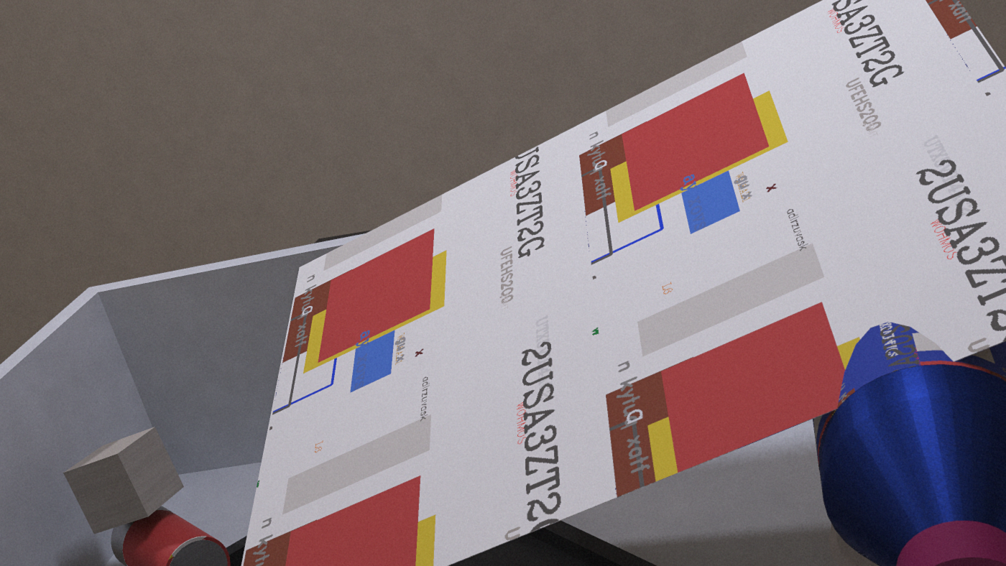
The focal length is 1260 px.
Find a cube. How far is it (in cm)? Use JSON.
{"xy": [123, 480], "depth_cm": 57.8}
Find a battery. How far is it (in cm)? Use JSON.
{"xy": [166, 543], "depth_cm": 57.3}
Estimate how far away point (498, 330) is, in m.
0.455
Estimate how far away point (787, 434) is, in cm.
59.0
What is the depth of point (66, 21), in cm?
322.0
